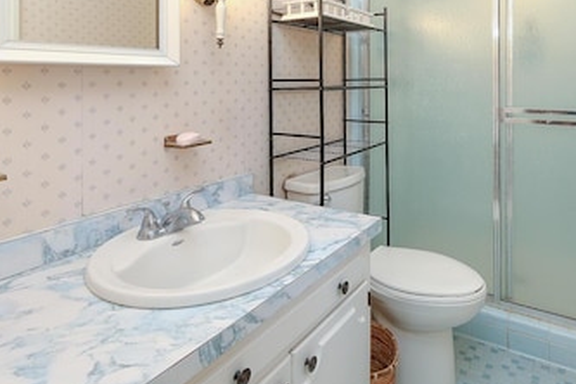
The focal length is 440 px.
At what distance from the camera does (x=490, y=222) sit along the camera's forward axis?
6.84 ft

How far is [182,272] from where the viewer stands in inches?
49.7

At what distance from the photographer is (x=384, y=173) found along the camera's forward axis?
2.39m

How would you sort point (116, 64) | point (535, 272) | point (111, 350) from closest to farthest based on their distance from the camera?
point (111, 350), point (116, 64), point (535, 272)

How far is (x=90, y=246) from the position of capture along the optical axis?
1263 mm

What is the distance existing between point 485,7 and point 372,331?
1563 millimetres

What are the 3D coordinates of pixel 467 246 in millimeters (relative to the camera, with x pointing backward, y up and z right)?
(-2184, -267, 926)

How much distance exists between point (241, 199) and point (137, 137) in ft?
1.47

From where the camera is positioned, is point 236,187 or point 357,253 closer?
point 357,253

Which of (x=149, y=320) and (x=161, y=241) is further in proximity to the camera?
(x=161, y=241)

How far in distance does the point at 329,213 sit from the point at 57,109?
803mm

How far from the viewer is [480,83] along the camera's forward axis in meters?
1.98

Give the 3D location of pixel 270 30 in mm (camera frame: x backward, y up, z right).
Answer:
(-1701, 654, -62)

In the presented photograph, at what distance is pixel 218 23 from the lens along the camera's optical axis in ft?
4.65

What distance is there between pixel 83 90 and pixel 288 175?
917 millimetres

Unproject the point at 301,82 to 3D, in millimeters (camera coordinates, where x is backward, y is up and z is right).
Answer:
(-1884, 491, 70)

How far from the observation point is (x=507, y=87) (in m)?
1.90

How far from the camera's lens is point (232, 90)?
1614 mm

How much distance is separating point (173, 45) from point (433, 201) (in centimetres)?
153

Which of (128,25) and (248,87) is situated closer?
(128,25)

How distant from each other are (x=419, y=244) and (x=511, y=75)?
0.99 metres

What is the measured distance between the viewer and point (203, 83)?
1.50 meters

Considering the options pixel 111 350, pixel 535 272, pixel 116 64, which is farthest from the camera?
pixel 535 272
